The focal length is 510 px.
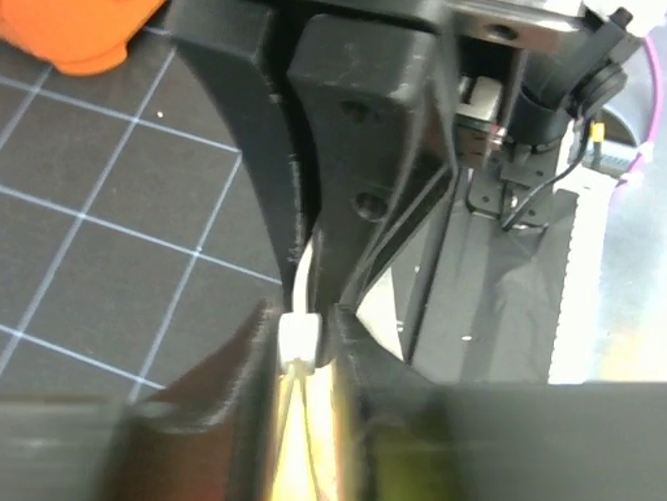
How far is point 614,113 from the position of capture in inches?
19.15

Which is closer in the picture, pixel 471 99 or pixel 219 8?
pixel 219 8

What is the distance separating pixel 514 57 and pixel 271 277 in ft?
1.054

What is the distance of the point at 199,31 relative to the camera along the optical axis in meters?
0.089

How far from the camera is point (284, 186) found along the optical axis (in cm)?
12.4

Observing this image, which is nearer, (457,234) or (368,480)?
(368,480)

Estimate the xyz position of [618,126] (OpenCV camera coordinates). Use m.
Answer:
(0.265, -0.115, 0.481)

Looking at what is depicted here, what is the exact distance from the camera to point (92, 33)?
0.435 meters

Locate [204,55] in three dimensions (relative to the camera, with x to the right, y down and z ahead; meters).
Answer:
(-0.023, -0.035, 0.092)

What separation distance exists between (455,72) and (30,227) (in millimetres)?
430

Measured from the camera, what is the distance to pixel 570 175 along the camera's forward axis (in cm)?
46.0

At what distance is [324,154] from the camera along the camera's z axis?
0.106 meters

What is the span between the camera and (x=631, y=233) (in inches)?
17.37

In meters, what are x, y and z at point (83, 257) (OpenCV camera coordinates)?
(-0.208, 0.005, 0.417)

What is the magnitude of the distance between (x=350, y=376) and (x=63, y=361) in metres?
0.370

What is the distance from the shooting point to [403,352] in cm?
40.1

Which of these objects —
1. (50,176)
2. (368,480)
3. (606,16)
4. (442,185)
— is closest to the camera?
(368,480)

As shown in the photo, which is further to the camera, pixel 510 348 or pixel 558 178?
pixel 558 178

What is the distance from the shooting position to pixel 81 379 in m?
0.382

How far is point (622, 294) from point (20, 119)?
1.814 ft

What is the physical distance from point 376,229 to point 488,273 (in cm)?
32.4

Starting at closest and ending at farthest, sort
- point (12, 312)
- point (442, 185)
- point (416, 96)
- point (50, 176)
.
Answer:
point (416, 96)
point (442, 185)
point (12, 312)
point (50, 176)

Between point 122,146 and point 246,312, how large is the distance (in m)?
0.196
